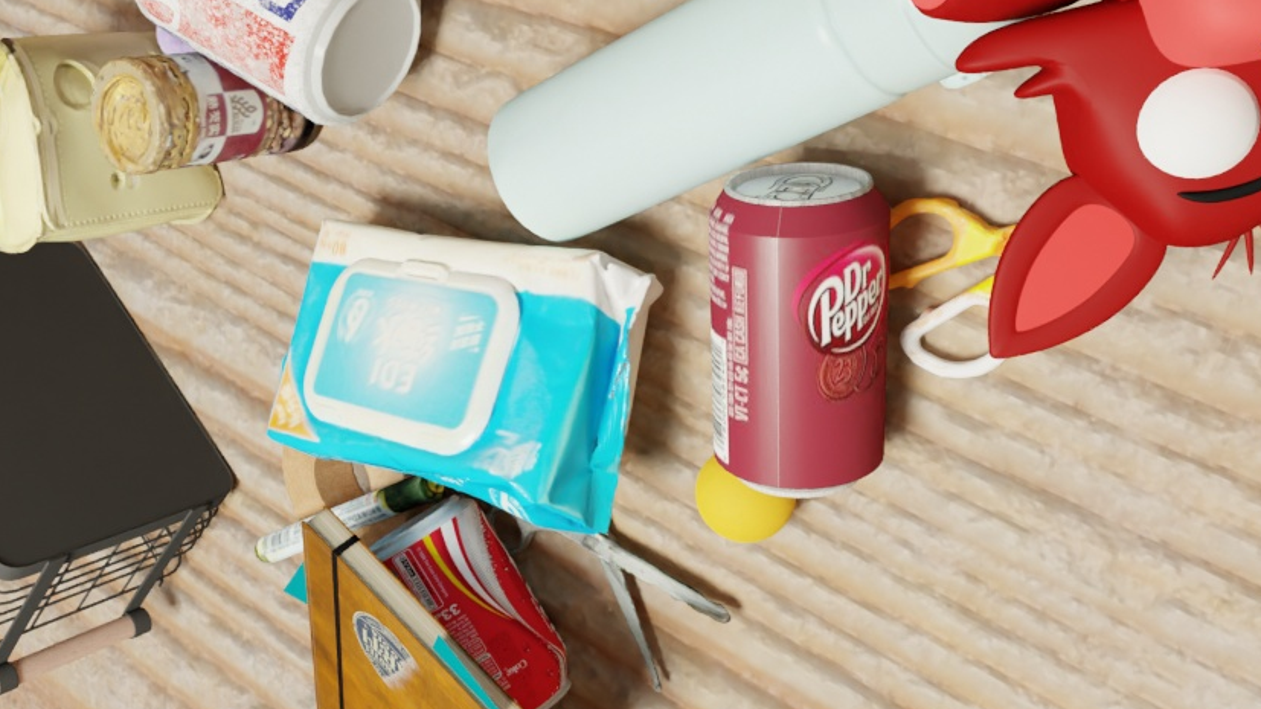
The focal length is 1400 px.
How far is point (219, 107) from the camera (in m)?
0.665
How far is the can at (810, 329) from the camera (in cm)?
51.6
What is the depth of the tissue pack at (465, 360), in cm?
63.2
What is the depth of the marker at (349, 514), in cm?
71.7
